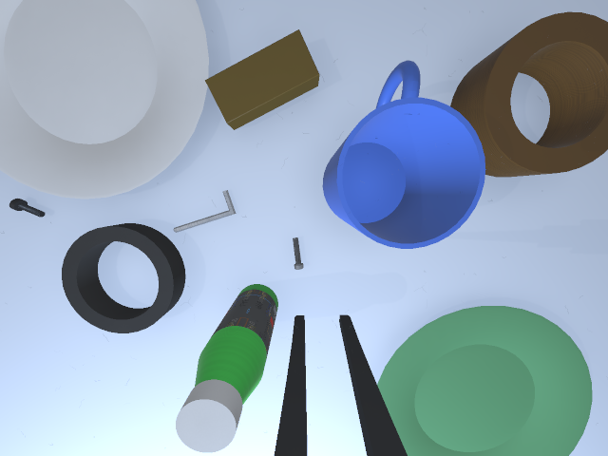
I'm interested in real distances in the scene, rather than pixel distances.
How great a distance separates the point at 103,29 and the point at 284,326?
324mm

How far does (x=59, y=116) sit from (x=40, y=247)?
131 mm

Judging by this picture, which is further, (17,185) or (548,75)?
(17,185)

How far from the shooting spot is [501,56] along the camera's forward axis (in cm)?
18.5

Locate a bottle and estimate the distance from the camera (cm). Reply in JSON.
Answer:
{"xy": [228, 370], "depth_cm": 14.2}

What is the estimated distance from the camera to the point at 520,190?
9.66 inches

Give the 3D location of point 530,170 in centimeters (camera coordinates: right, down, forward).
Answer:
(17.8, -4.5, 19.6)

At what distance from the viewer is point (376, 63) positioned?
0.23 metres

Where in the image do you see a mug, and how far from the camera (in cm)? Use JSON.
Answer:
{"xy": [407, 168], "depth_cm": 23.1}

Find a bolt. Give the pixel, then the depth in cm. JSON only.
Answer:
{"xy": [297, 255], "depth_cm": 24.7}

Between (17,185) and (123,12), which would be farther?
(17,185)

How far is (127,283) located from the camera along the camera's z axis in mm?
258

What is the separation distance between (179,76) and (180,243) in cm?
15.3

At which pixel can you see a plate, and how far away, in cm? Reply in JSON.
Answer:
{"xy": [488, 386], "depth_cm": 26.9}

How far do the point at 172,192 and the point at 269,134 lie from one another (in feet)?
0.36

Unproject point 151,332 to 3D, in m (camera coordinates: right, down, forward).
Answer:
(-0.162, 0.110, 0.265)

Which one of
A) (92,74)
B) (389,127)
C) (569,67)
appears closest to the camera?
(389,127)

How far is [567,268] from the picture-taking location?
0.26 metres

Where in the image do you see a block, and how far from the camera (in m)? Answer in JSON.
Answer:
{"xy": [264, 81], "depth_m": 0.209}

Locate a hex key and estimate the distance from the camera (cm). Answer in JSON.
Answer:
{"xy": [210, 218], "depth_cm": 24.4}

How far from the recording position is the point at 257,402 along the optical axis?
0.28 metres

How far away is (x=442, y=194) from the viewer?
6.88 inches

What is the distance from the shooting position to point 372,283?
0.26m
